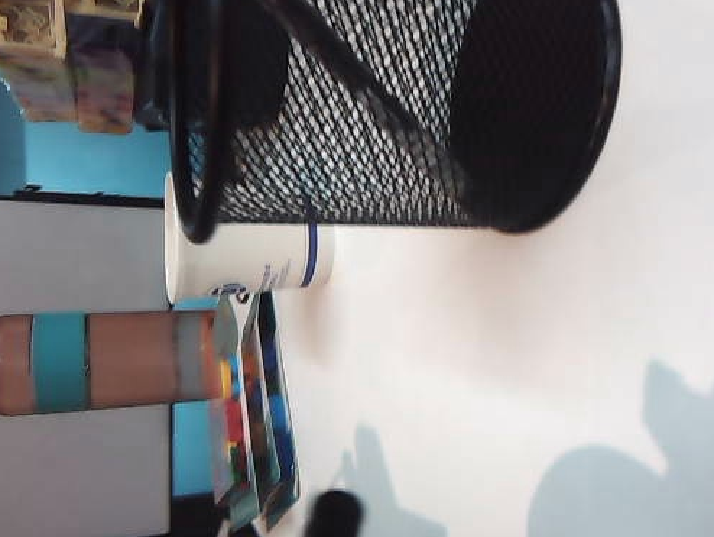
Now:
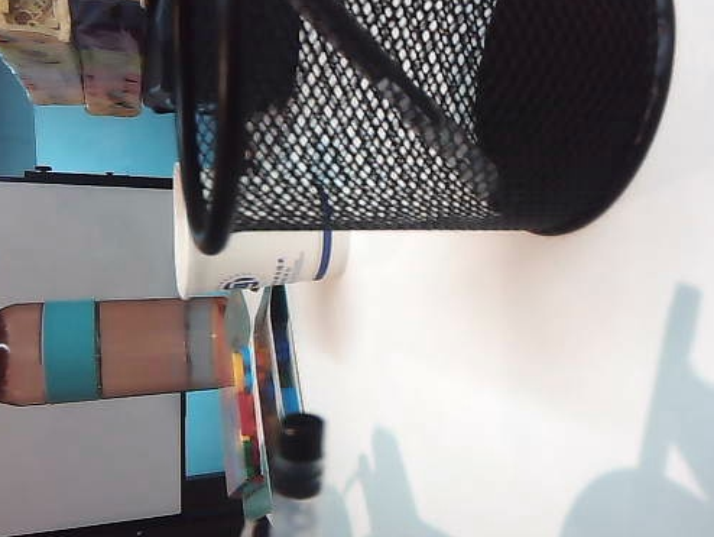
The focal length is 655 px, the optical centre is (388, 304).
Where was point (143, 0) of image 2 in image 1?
[138, 21]
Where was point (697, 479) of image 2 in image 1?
[646, 450]
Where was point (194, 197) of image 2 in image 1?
[185, 195]
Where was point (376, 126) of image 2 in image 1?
[353, 128]
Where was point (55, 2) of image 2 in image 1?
[52, 21]
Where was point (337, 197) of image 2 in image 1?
[320, 198]
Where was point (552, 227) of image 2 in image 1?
[517, 226]
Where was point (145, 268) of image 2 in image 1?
[133, 287]
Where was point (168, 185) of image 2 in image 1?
[158, 203]
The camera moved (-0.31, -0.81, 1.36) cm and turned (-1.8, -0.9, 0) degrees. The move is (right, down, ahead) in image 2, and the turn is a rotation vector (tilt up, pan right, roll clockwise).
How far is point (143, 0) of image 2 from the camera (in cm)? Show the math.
In image 1: (138, 21)
Lens distortion: small
Without the rotation = (138, 21) rotated by (1.8, 0.9, 0) degrees = (146, -2)
Parallax in x = 146 − 143 = 3 px, too small to triangulate
Depth ≈ 43.5 cm
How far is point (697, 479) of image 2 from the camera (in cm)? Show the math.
In image 1: (646, 450)
Lens distortion: small
Without the rotation = (646, 450) rotated by (1.8, 0.9, 0) degrees = (656, 429)
Parallax in y = 429 − 479 = -50 px
Pixels from centre = 429 − 304 = 125 px
Depth = (focal length × move down − pixels from centre × move ahead) / parallax = (655 × (-0.81) − 125 × 1.36) / (-50) = (-530.55 − 170) / (-50) = -700.55 / (-50) = 14.0 cm
